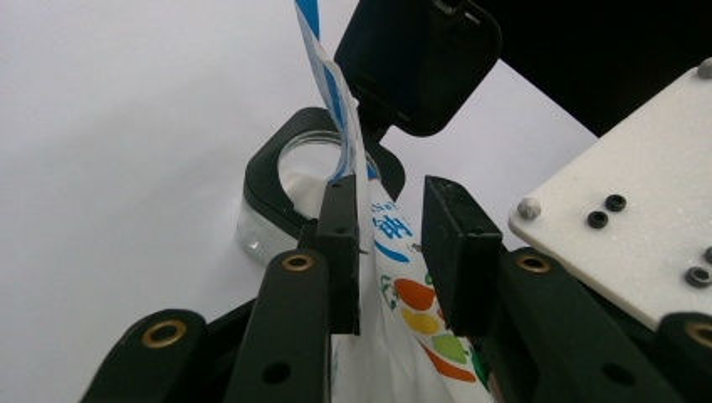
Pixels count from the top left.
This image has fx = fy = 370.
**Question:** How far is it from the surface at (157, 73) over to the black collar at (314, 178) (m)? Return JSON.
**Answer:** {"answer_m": 0.184}

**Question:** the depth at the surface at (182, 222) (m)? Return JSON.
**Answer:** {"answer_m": 0.235}

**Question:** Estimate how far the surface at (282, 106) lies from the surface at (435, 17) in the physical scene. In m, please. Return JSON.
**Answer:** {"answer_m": 0.169}

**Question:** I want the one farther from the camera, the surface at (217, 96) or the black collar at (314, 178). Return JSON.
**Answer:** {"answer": "surface at (217, 96)"}

